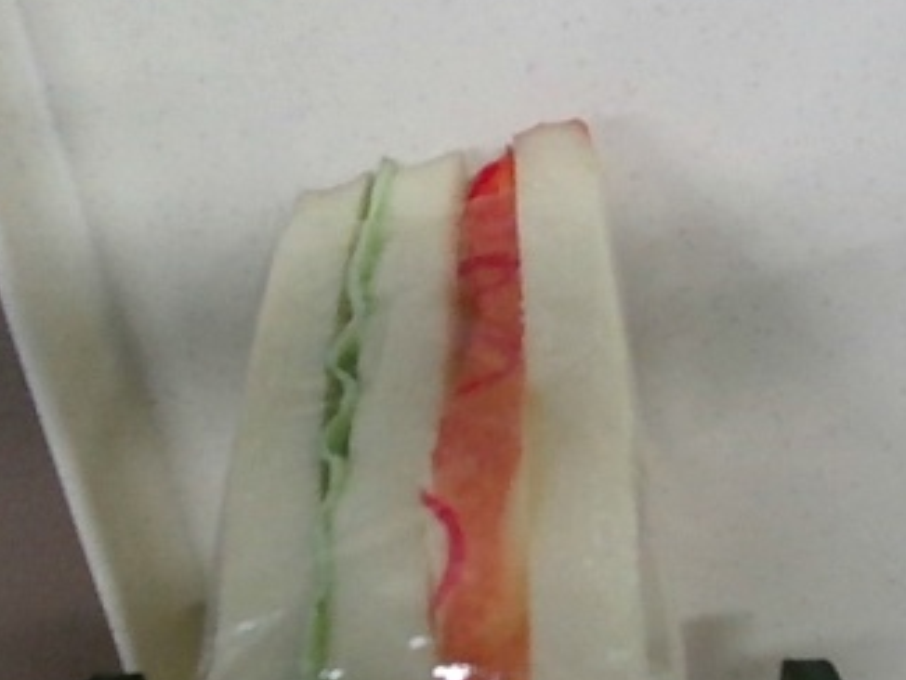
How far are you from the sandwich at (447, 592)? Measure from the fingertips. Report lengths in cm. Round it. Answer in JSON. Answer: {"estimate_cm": 6}
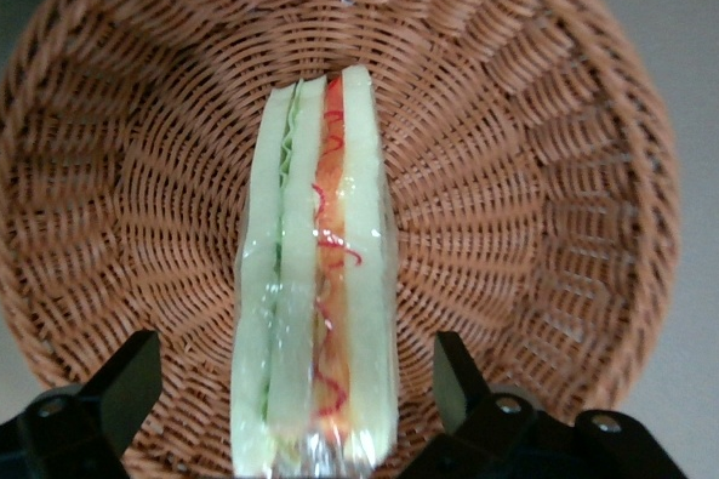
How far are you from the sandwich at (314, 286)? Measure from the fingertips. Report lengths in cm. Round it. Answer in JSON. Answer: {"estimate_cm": 3}
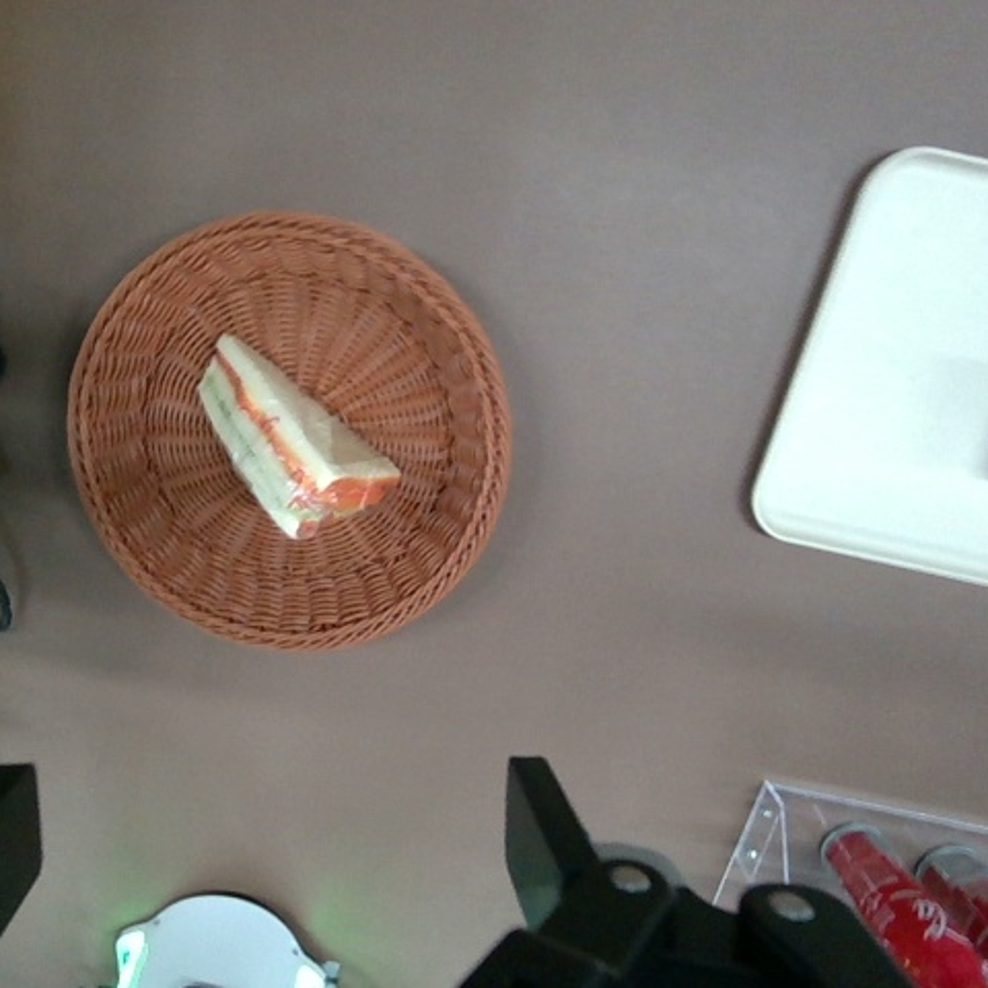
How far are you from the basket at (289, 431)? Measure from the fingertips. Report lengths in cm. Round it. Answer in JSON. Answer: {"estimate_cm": 33}
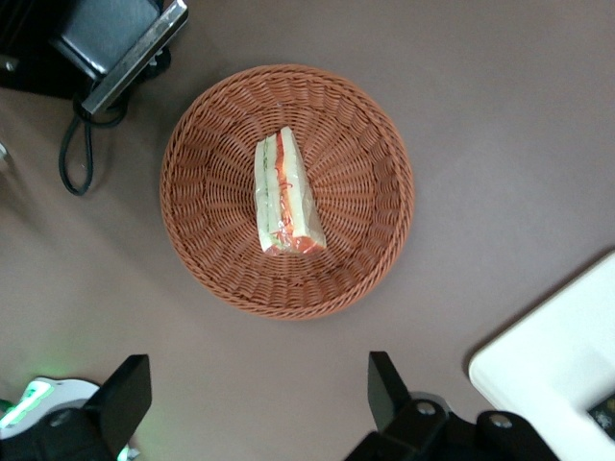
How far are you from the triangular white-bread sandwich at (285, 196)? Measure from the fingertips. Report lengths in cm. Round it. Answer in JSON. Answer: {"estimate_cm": 23}
